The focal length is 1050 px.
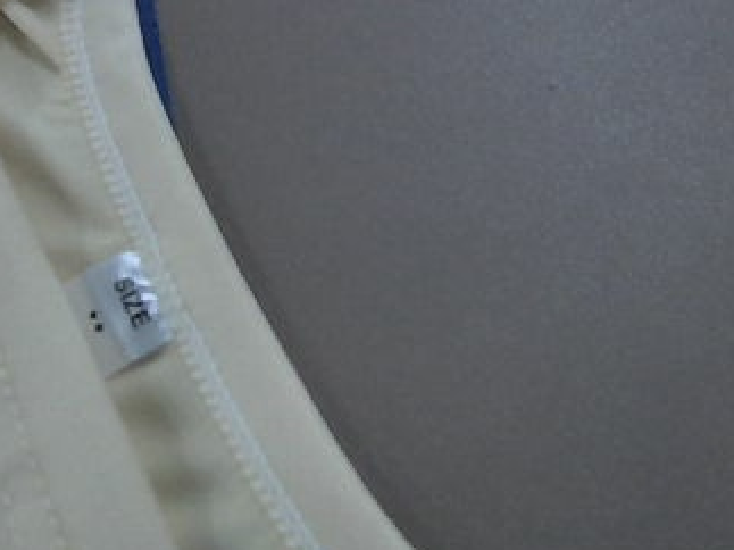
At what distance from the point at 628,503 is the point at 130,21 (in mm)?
134

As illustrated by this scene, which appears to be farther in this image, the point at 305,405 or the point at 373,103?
the point at 373,103

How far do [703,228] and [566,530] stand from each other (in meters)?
0.059

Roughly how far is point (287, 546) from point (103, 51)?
10.5cm

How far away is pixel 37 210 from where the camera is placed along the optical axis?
201 mm

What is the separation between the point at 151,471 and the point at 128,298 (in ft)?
0.100

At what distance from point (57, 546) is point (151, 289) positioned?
0.047 m

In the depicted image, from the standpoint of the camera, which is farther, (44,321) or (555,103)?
(555,103)

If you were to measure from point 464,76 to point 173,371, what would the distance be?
80 millimetres

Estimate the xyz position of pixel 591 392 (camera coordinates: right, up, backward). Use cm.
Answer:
(3.8, -2.0, -17.9)

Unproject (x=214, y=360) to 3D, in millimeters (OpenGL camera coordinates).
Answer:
(-26, -15, -182)

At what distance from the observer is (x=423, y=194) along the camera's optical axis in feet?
0.644

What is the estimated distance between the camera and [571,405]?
7.01 inches

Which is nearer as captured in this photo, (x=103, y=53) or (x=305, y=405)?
(x=305, y=405)

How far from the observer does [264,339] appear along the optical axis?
183 millimetres

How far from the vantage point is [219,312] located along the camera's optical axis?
18.5 cm

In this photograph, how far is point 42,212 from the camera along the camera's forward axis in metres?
0.201

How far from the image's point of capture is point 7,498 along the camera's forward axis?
0.543 feet

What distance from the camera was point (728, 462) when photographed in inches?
6.77

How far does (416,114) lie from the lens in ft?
0.666

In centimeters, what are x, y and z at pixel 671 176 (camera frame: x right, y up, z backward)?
(5.6, 1.8, -19.2)
